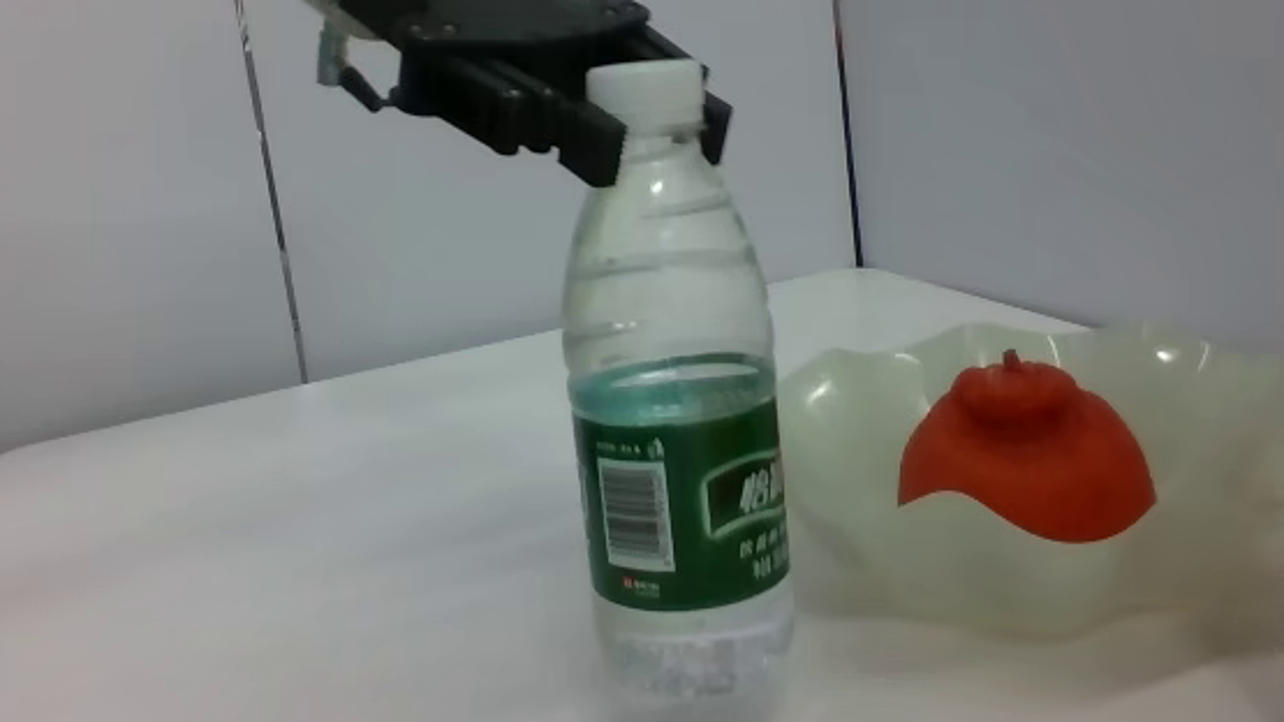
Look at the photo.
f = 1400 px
From one position equally far from both, which of the bottle near (667, 325) or the cap near (646, 93) would still fit entirely in the frame at a tighter zoom?
=> the cap
Would a computed width ratio of the cap near (646, 93) over the bottle near (667, 325) below one be a mistake?
=> no
If you convert top-origin pixel y to y-up coordinates using y' = height - y, which has the larger y', the bottle near (667, 325) or the cap near (646, 93)?
=> the cap
